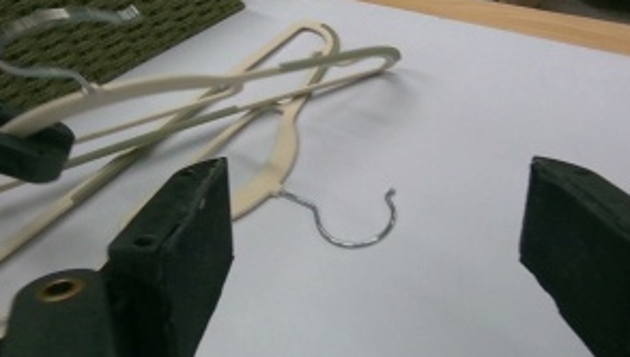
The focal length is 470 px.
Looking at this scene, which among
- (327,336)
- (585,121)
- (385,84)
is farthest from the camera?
(385,84)

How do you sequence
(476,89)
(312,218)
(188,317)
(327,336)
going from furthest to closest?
1. (476,89)
2. (312,218)
3. (327,336)
4. (188,317)

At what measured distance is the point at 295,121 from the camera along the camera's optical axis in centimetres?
35.8

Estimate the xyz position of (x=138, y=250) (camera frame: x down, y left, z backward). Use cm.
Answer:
(1.0, 2.5, -6.9)

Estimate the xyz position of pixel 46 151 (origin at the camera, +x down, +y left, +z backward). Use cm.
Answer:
(-1.4, 13.7, -24.4)

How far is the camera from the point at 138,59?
469 mm

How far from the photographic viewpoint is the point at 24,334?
59 millimetres

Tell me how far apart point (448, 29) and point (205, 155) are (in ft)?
0.830

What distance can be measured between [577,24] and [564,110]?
0.172 metres

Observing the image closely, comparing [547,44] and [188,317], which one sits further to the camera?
[547,44]

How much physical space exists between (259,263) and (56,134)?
12.8 centimetres

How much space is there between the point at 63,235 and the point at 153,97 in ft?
0.513

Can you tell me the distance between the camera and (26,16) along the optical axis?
38.3cm

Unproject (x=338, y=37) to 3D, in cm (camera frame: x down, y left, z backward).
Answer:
(-13.6, -2.3, -44.7)

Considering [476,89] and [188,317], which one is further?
[476,89]

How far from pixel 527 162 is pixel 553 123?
0.148ft

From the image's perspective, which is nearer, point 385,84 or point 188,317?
point 188,317

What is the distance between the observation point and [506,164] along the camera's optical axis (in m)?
0.291

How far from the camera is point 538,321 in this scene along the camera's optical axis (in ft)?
0.705

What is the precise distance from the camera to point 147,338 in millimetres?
73

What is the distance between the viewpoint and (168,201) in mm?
84

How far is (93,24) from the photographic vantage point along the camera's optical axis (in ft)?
1.392

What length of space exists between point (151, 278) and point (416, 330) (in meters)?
0.179
